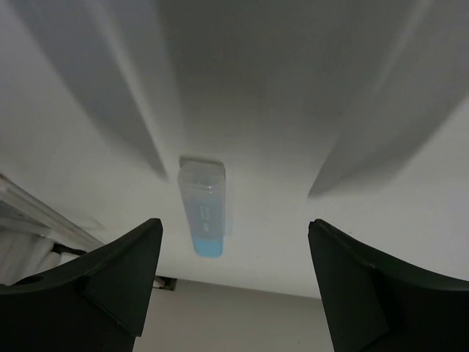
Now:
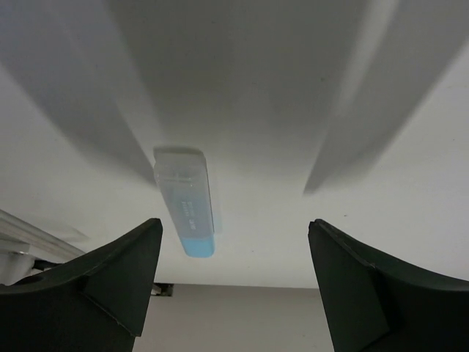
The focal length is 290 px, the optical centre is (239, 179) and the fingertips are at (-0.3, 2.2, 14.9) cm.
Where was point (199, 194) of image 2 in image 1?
[216, 201]
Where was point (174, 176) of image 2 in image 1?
[196, 183]
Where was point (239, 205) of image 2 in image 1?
[250, 211]
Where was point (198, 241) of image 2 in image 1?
[209, 242]
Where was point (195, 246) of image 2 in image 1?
[205, 247]
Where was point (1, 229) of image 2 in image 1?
[27, 212]
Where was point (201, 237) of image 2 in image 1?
[213, 238]
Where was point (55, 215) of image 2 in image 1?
[77, 204]
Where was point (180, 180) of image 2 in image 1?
[201, 186]
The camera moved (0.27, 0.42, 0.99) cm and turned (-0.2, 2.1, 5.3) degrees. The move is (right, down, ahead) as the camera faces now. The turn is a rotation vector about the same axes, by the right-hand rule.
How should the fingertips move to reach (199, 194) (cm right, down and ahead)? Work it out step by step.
Match in image 1: (216, 201)
Lens distortion: small
Corrected for the turn = (216, 201) rotated by (0.2, -2.1, -5.3) degrees = (207, 203)
Parallax in y = 203 - 194 = 9 px, too small to triangulate
Depth by eye ≈ 14.8 cm
Right of the camera = (x - centre x) * depth / focal length = (199 - 239) * 14.8 / 290 = -2.0 cm
Down from the camera = (y - centre y) * depth / focal length = (194 - 179) * 14.8 / 290 = 0.8 cm
From the fingertips = (right, down, depth) - fingertips = (-2.0, 0.8, 14.8) - (-0.3, 2.2, 14.9) = (-1.7, -1.4, -0.1) cm
Between the fingers? maybe
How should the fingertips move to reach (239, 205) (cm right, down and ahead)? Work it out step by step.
Match in image 1: (250, 211)
Lens distortion: small
Corrected for the turn = (250, 211) rotated by (0.2, -2.1, -5.3) degrees = (242, 209)
Parallax in y = 209 - 205 = 4 px, too small to triangulate
Depth by eye ≈ 17.7 cm
Right of the camera = (x - centre x) * depth / focal length = (239 - 239) * 17.7 / 290 = 0.0 cm
Down from the camera = (y - centre y) * depth / focal length = (205 - 179) * 17.7 / 290 = 1.6 cm
From the fingertips = (right, down, depth) - fingertips = (0.0, 1.6, 17.7) - (-0.3, 2.2, 14.9) = (0.3, -0.6, 2.8) cm
Between the fingers? no
